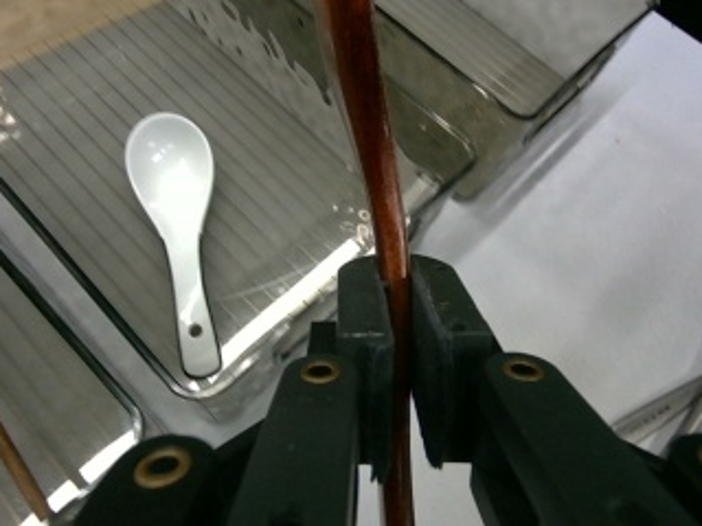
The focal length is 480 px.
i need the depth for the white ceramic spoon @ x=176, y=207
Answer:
23.9cm
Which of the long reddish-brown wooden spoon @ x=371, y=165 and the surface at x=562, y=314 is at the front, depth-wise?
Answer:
the long reddish-brown wooden spoon @ x=371, y=165
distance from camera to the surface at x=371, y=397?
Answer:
7.3cm
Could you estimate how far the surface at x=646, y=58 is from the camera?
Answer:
37.7cm
